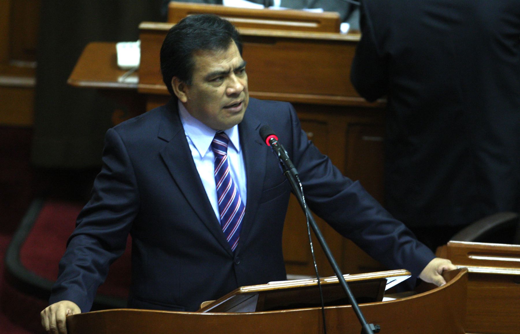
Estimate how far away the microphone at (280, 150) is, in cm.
924.3
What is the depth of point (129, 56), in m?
10.547
